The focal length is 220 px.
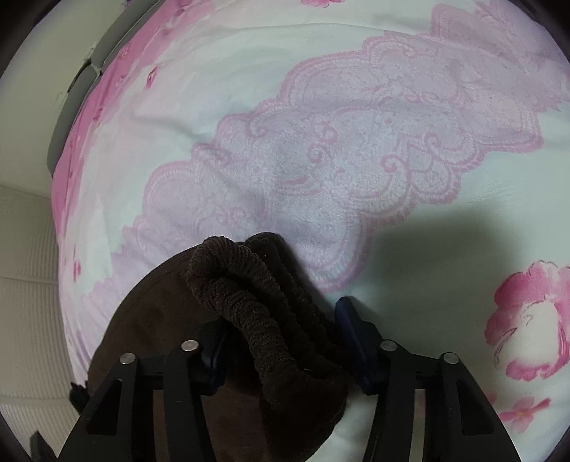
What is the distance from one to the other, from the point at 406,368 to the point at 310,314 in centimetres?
4.9

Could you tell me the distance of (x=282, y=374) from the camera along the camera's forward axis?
6.9cm

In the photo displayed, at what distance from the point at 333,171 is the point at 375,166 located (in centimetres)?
1.9

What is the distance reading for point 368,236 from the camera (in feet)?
0.292

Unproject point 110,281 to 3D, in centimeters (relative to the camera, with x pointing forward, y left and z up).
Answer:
(19.7, 20.5, -5.5)

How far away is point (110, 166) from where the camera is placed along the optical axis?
0.753 ft

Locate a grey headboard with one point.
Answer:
(68,114)

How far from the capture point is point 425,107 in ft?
0.252

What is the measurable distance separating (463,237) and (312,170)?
7.4 cm

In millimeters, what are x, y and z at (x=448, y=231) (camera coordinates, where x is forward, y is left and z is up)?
(74, -67, 1)

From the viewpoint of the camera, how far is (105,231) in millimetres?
206

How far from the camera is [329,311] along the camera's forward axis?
0.098 meters

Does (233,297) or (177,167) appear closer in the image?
(233,297)

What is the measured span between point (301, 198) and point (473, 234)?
8.0 centimetres

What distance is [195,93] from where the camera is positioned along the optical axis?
14.2cm

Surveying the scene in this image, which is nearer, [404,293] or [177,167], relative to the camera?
[404,293]

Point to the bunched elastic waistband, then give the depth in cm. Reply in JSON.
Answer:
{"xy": [249, 302], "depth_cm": 8.1}

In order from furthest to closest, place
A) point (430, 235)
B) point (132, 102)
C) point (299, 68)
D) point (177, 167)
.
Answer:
point (132, 102) → point (177, 167) → point (299, 68) → point (430, 235)

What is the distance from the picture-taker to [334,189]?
0.095 m
